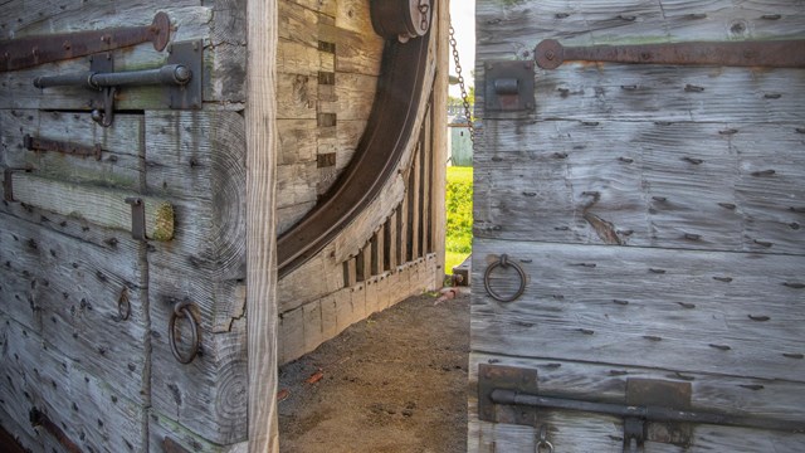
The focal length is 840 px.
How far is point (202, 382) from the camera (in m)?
2.582
